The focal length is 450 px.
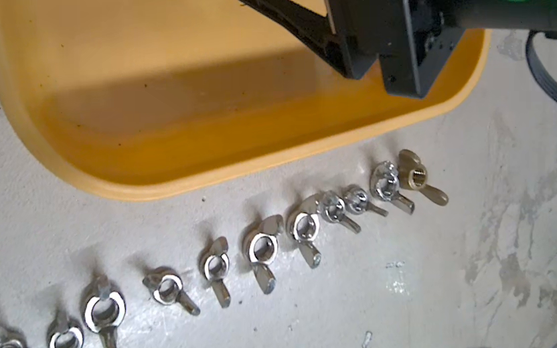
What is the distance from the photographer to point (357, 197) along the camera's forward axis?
0.296 m

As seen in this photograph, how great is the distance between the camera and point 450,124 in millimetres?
334

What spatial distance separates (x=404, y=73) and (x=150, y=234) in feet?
0.485

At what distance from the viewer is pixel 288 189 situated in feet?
0.890

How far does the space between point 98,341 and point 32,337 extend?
30 millimetres

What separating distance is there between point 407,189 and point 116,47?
210mm

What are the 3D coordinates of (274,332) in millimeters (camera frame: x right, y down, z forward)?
(-4, 85, 277)

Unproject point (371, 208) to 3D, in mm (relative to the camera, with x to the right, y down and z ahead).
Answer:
(58, 19, 297)

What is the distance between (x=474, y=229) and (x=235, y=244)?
0.653 ft

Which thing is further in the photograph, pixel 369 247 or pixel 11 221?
pixel 369 247

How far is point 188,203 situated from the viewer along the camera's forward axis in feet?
0.793

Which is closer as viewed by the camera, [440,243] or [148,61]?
[148,61]

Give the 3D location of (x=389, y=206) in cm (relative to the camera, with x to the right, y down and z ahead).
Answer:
(7.4, 1.9, 31.3)

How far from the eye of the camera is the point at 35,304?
0.210m

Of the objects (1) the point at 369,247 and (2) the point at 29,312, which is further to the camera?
(1) the point at 369,247

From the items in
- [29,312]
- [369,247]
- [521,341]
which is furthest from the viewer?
[521,341]

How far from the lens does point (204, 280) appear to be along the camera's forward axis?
25.1 cm

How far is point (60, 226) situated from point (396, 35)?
0.169 metres

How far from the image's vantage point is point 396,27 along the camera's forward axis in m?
0.144

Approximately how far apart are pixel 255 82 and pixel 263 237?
3.29 inches

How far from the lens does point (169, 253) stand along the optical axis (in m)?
0.239

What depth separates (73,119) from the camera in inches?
8.07

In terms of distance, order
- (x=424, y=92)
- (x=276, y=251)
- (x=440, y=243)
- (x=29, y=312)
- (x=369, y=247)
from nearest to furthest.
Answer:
(x=424, y=92), (x=29, y=312), (x=276, y=251), (x=369, y=247), (x=440, y=243)
